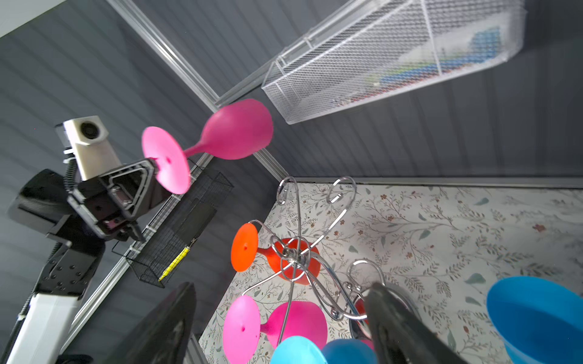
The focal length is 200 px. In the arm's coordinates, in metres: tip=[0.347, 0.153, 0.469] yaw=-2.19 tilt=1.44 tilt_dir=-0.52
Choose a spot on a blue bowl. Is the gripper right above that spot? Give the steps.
Blue bowl: at (523, 316)
Where the gripper would land: below the image
Offset right in the image ≈ 0.140 m
Offset up in the image ≈ 0.068 m
Image right, in the arm's axes = (cos(yaw), sin(yaw)) = (cos(-2.19), sin(-2.19)) = (-0.580, -0.814)
Image up, in the arm's axes = (-sin(yaw), cos(yaw)) = (0.814, -0.580)
Move = offset right · image right + offset up · image up = 0.140 · (-0.580, -0.814) + 0.068 · (0.814, -0.580) = (-0.026, -0.153) m
Goal = tip + move = (0.347, 0.153) + (-0.026, -0.153) = (0.321, 0.000) m
Length of the move = √((-0.026)² + (-0.153)²) = 0.155 m
Lined up (within 0.02 m)? 0.155 ≥ 0.02, so no
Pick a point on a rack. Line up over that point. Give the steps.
Rack: at (397, 46)
Where the gripper would land: below the image
Offset right in the image ≈ 0.186 m
Offset up in the image ≈ 0.313 m
Image right, in the arm's axes = (cos(yaw), sin(yaw)) = (cos(-2.19), sin(-2.19)) = (-0.580, -0.814)
Image up, in the arm's axes = (-sin(yaw), cos(yaw)) = (0.814, -0.580)
Move = offset right · image right + offset up · image up = 0.186 · (-0.580, -0.814) + 0.313 · (0.814, -0.580) = (0.147, -0.333) m
Goal = tip + move = (0.347, 0.153) + (0.147, -0.333) = (0.494, -0.180) m
Length of the move = √(0.147² + (-0.333)²) = 0.364 m
Already lined up (within 0.02 m)? 0.364 ≥ 0.02, so no
